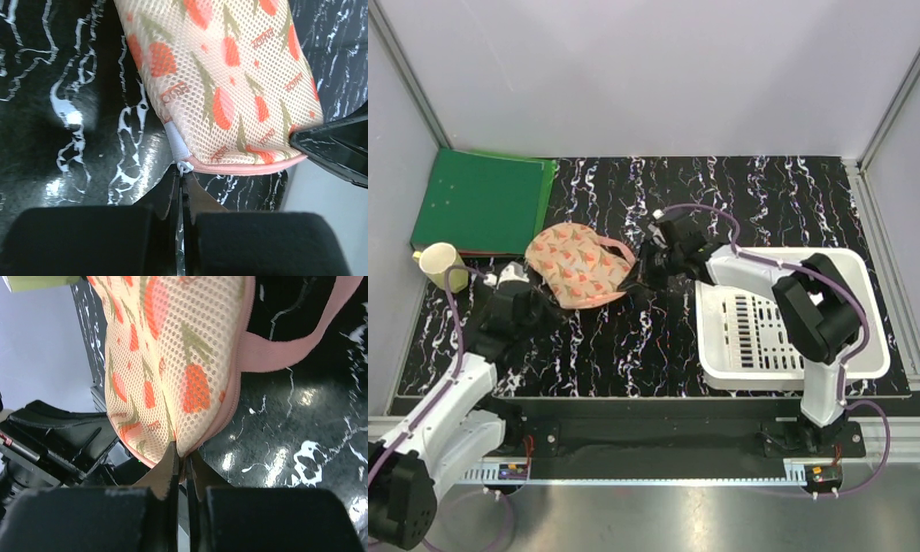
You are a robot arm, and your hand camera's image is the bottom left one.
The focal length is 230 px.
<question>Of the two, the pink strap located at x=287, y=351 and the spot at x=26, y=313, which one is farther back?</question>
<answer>spot at x=26, y=313</answer>
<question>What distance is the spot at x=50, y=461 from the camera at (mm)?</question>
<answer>234</answer>
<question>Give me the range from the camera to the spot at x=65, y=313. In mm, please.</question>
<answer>502</answer>
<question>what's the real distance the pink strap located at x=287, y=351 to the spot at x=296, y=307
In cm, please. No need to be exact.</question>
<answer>3</answer>
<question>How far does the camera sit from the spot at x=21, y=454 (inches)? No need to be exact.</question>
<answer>9</answer>
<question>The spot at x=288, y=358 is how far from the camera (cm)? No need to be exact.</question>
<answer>14</answer>
